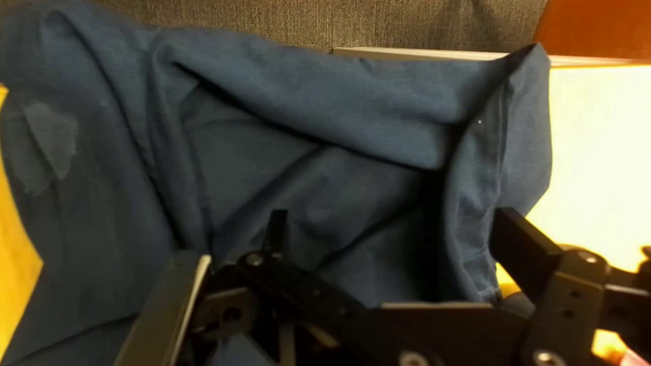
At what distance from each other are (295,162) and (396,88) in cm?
6.5

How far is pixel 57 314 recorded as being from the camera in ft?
0.622

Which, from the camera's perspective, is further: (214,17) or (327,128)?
(214,17)

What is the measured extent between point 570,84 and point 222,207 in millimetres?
217

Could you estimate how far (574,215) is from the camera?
0.262 metres

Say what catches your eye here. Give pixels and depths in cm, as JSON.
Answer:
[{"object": "tabletop", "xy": [600, 142], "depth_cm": 24.6}]

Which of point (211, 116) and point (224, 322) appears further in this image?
point (211, 116)

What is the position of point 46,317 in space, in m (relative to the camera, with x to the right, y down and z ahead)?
(-0.142, 0.068, 0.190)

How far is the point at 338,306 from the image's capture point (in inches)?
3.42

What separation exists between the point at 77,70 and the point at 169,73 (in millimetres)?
39

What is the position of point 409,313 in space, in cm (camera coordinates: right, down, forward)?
(2.1, 3.2, 9.2)

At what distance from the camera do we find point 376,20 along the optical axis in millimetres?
950

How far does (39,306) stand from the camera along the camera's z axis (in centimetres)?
19.0

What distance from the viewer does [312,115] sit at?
0.186 m

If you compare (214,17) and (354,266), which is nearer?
(354,266)

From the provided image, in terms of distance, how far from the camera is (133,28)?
0.553 feet

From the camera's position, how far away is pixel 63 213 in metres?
0.182

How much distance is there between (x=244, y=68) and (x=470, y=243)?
14.0 cm
